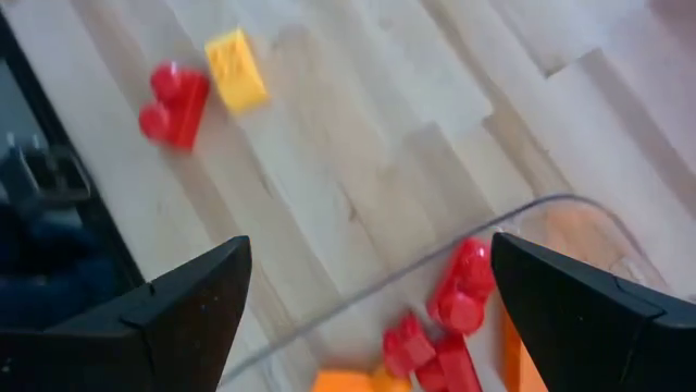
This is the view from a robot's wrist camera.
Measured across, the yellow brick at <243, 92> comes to 3.5 cm.
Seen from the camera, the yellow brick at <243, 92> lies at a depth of 28.4 cm.
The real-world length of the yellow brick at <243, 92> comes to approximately 6.2 cm.
